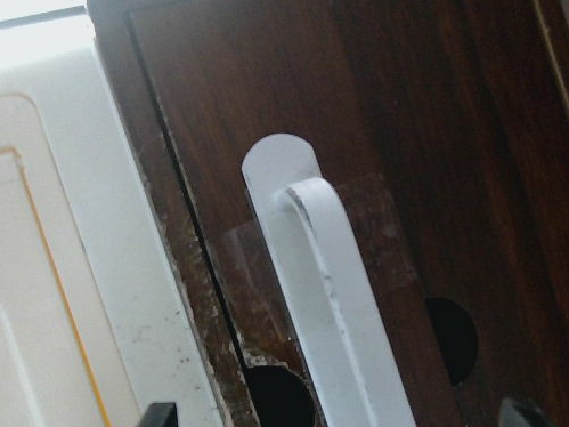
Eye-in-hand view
finger-to-white handle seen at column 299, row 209 gap ... 0.06 metres.
